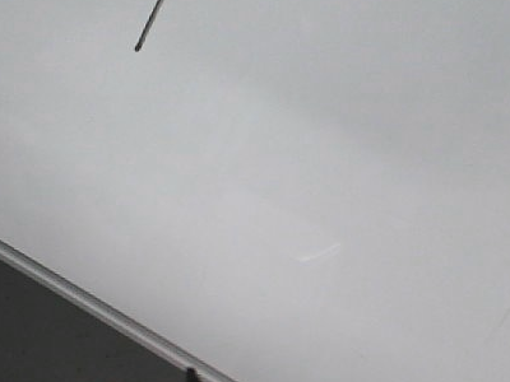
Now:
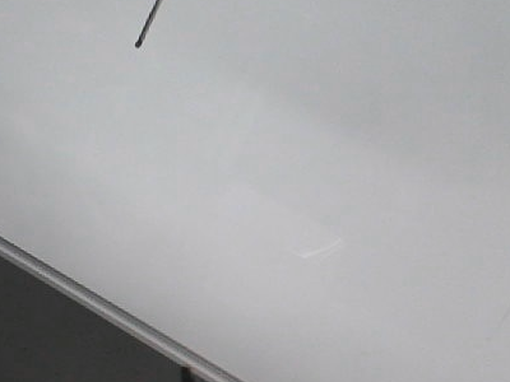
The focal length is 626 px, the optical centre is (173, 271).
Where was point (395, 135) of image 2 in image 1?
[432, 173]
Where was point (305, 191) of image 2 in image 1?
[326, 196]
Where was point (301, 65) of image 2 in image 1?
[366, 74]
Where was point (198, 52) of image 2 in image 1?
[267, 24]
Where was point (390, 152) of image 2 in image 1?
[421, 187]
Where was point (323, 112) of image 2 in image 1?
[370, 127]
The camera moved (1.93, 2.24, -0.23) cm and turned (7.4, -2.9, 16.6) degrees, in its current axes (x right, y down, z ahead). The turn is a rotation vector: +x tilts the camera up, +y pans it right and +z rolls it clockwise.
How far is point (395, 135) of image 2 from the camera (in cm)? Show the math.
Same point in image 1: (432, 173)
Lens distortion: small
Without the rotation = (432, 173) rotated by (-7.4, 2.9, -16.6) degrees = (436, 178)
Disparity in y = 178 − 135 = 43 px
Pixels from centre = 178 − 271 = -93 px
Depth = (focal length × move down − pixels from centre × move ahead) ÷ disparity = (626 × 2.24 − (-93) × (-0.23)) ÷ 43 = (1402.24 − 21.39) ÷ 43 = 1380.85 ÷ 43 = 32.1 cm
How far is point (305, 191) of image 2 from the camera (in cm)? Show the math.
Same point in image 1: (326, 196)
Lens distortion: small
Without the rotation = (326, 196) rotated by (-7.4, 2.9, -16.6) degrees = (341, 231)
Disparity in y = 231 − 191 = 40 px
Pixels from centre = 231 − 271 = -40 px
Depth = (focal length × move down − pixels from centre × move ahead) ÷ disparity = (626 × 2.24 − (-40) × (-0.23)) ÷ 40 = (1402.24 − 9.2) ÷ 40 = 1393.04 ÷ 40 = 34.8 cm
